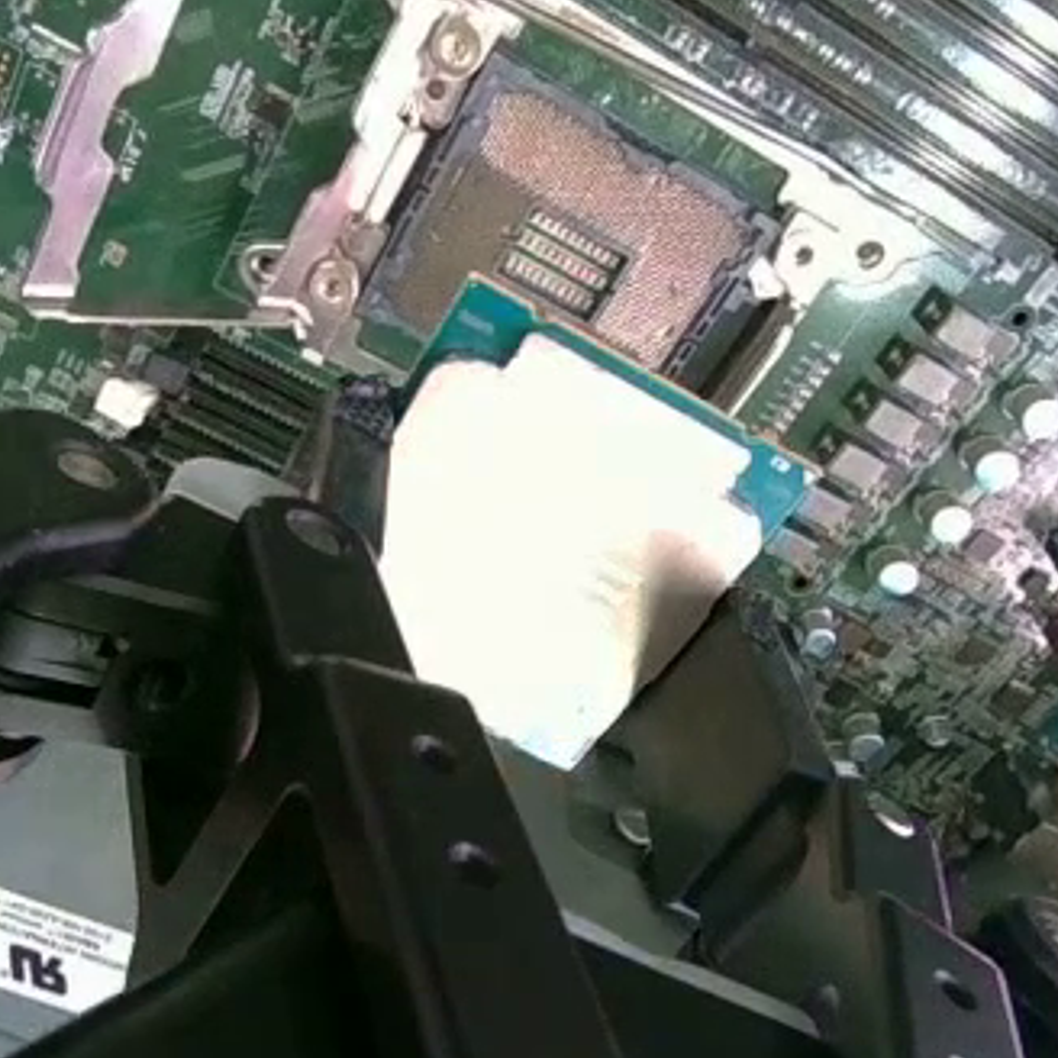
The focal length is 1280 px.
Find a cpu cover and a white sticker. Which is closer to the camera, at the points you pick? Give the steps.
Cpu cover: at (169, 120), depth ≈ 22.1 cm
White sticker: at (27, 946), depth ≈ 18.1 cm
Depths: 18.1 < 22.1
Answer: white sticker
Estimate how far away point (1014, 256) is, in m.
0.23
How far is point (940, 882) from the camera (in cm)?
11.8
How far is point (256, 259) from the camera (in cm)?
23.5
